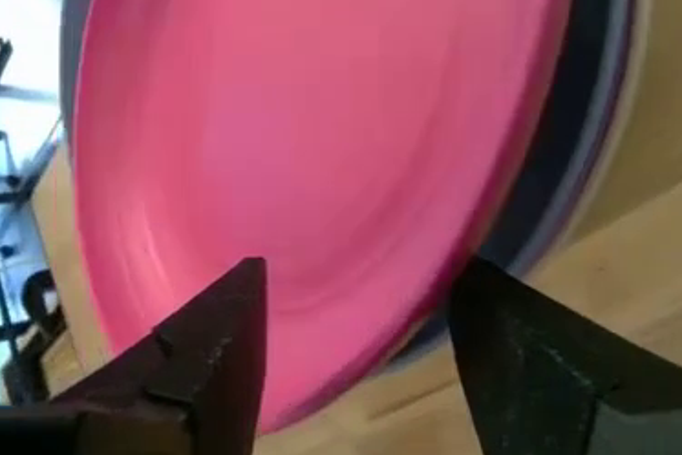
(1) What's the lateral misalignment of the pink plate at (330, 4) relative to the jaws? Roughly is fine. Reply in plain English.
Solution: 3 millimetres to the left.
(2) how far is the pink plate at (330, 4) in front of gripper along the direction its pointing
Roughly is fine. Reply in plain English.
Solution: Approx. 73 millimetres.
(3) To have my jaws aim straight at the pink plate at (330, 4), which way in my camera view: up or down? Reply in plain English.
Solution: The answer is up.
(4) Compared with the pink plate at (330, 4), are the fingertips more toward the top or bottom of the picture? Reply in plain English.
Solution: The fingertips are nearer the bottom of the picture than the pink plate at (330, 4).
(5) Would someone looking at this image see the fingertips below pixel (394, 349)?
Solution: No.
